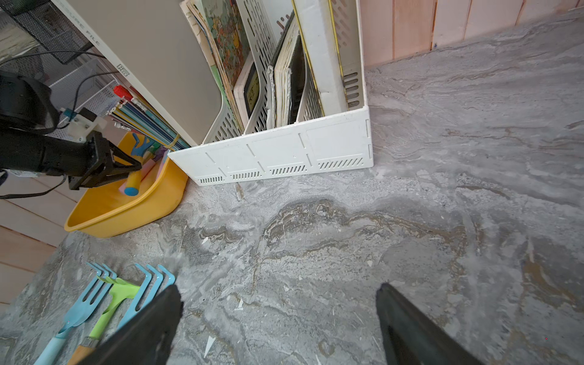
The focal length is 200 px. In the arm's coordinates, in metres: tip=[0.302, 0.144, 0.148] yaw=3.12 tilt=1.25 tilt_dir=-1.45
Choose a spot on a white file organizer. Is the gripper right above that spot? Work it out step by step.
White file organizer: at (284, 158)
Going straight down, the gripper lands at: (343, 342)
Offset right in the picture ≈ -0.035 m
Offset up in the picture ≈ 0.205 m
Picture right, in the arm's axes = (cos(yaw), sin(yaw)) = (cos(3.12), sin(3.12)) = (-1.000, 0.022)
Picture up, in the arm's axes = (-sin(yaw), cos(yaw)) = (-0.022, -1.000)
Move = offset right * picture right + offset up * picture up = -0.035 * (-1.000, 0.022) + 0.205 * (-0.022, -1.000) = (0.030, -0.206) m
Target = tip + move = (0.302, 0.144) + (0.030, -0.206) = (0.332, -0.062) m
Distance to move = sqrt(0.030^2 + (-0.206)^2) = 0.208 m
Lined up (within 0.02 m)? 0.208 >= 0.02, so no
